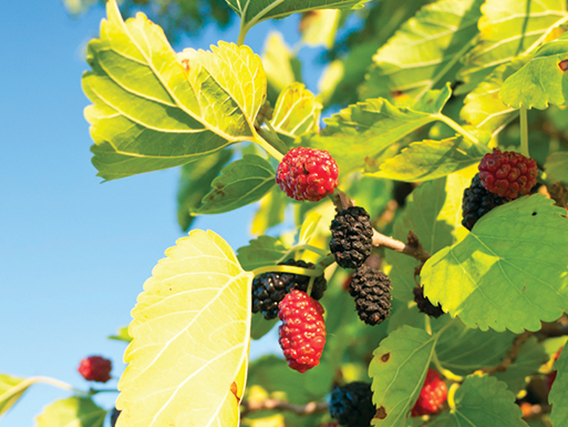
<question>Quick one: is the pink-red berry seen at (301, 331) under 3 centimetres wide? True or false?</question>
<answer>True.</answer>
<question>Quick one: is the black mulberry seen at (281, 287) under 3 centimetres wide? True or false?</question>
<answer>True.</answer>
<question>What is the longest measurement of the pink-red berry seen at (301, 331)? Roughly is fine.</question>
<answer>Approximately 2 centimetres.</answer>
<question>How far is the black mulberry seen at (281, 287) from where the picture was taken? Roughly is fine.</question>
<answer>Approximately 21 centimetres.</answer>
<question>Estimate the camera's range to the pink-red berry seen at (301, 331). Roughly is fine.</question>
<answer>Approximately 20 centimetres.</answer>
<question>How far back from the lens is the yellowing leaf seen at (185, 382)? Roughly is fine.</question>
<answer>Approximately 18 centimetres.</answer>
